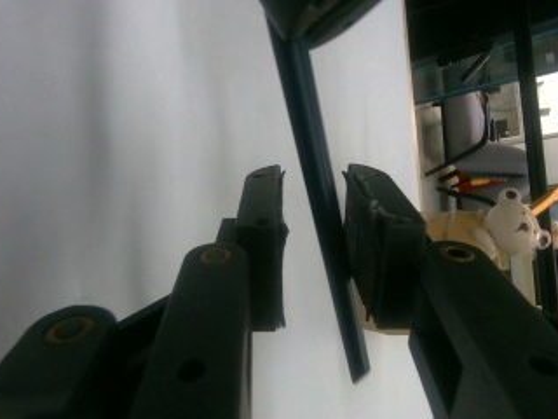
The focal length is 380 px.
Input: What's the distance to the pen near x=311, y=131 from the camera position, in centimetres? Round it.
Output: 8 cm
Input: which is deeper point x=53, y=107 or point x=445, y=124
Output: point x=445, y=124
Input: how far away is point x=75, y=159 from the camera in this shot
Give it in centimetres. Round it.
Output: 10 cm
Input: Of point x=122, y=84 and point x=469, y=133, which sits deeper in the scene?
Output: point x=469, y=133
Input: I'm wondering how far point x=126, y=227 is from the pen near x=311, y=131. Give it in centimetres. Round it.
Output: 7 cm
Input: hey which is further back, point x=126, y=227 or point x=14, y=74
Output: point x=126, y=227
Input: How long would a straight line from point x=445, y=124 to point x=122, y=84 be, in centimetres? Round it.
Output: 348 cm
